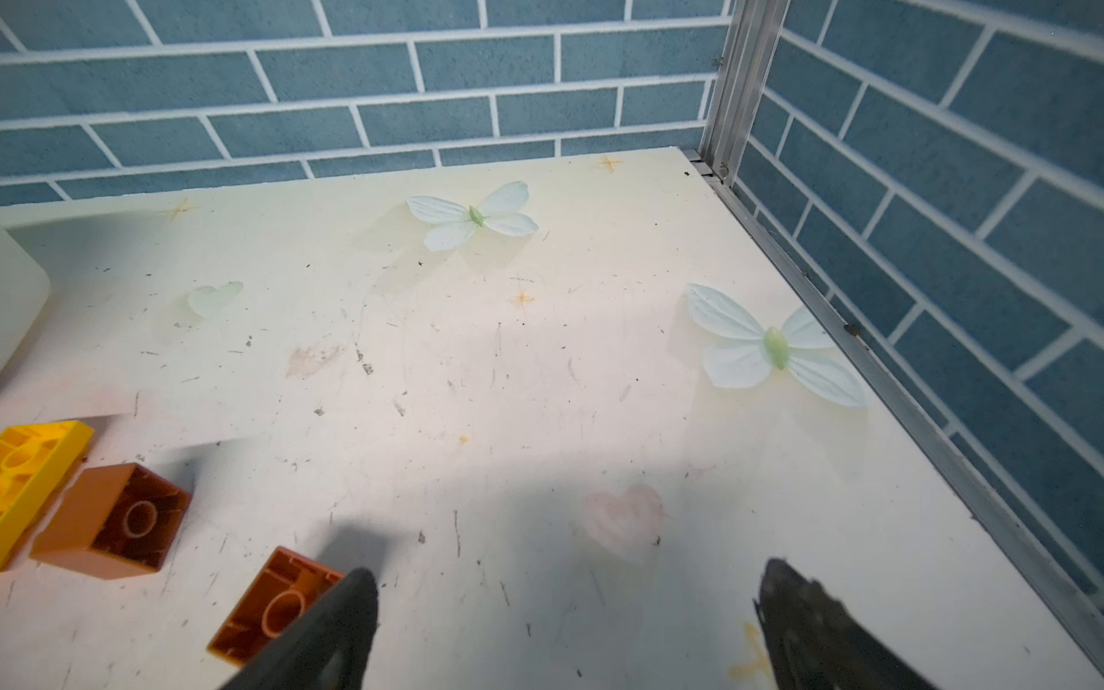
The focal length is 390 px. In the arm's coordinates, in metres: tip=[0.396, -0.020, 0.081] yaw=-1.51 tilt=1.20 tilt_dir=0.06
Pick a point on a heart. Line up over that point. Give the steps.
Heart: at (627, 518)
Going straight down, the gripper lands at: (559, 637)
Gap right in the picture: about 0.031 m
Gap up in the picture: about 0.042 m
Picture right, in the arm's axes = (cos(yaw), sin(yaw)) = (cos(-1.51), sin(-1.51)) = (0.061, -0.998)
Picture up, in the arm's axes = (-sin(yaw), cos(yaw)) = (0.998, 0.061)
Move = gap right * picture right + gap up * picture up = 0.031 * (0.061, -0.998) + 0.042 * (0.998, 0.061) = (0.044, -0.028) m
Goal = tip + move = (0.396, -0.020) + (0.044, -0.028) = (0.440, -0.048) m
Length of the move = sqrt(0.044^2 + (-0.028)^2) = 0.052 m
Lined up before moving (within 0.02 m)? 0.052 >= 0.02, so no
